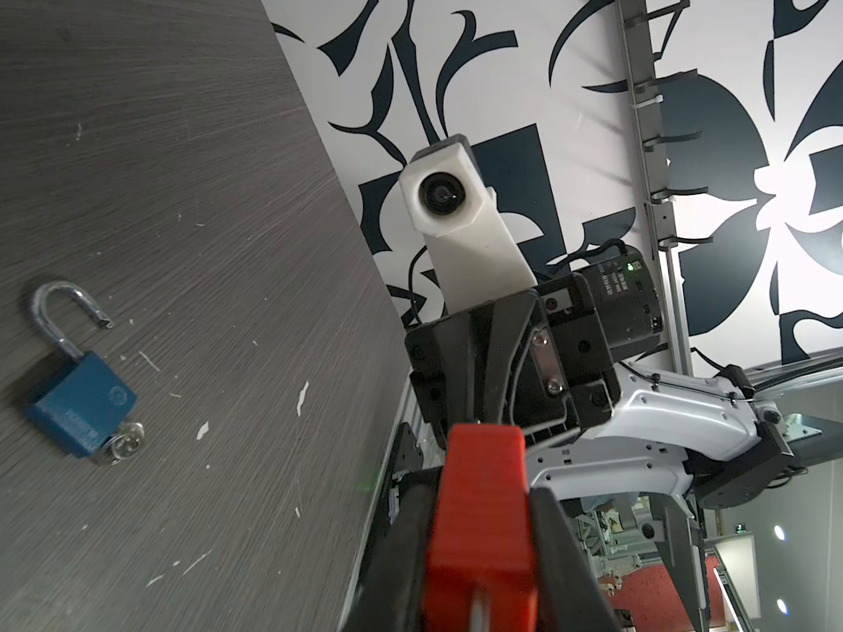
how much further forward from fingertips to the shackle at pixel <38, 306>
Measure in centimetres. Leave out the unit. 11.9
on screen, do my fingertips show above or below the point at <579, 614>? above
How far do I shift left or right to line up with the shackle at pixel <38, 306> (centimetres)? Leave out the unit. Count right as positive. -21.6
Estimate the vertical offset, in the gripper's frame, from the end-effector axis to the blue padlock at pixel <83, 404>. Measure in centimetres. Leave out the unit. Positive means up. -5.7
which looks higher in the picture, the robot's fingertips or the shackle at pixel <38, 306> the shackle at pixel <38, 306>
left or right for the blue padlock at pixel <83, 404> left
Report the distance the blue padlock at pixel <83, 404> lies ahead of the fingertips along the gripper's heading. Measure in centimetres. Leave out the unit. 9.8
